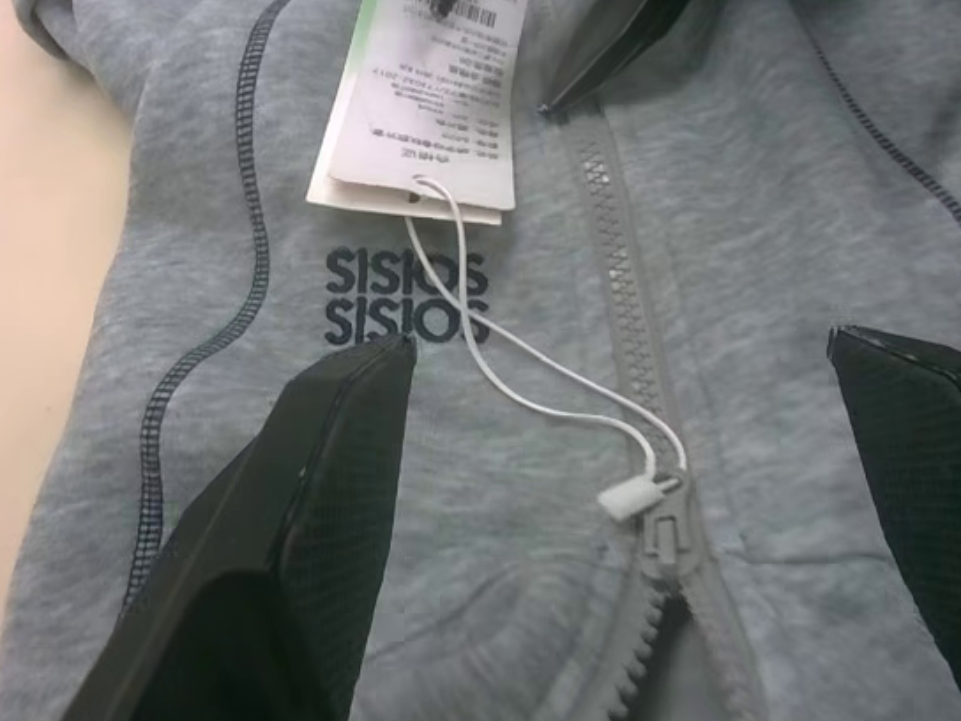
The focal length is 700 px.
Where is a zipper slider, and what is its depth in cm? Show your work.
Location: (670, 541)
Edges: (672, 490), (672, 584)
Span in the image = 584 - 490 = 94 px
True span ≈ 2.0 cm
Distance = focal length · true span / span in the image = 700 · 2.0 / 94 = 14.9 cm
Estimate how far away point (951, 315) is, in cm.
17.2
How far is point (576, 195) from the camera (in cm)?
19.1
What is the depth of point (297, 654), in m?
0.061
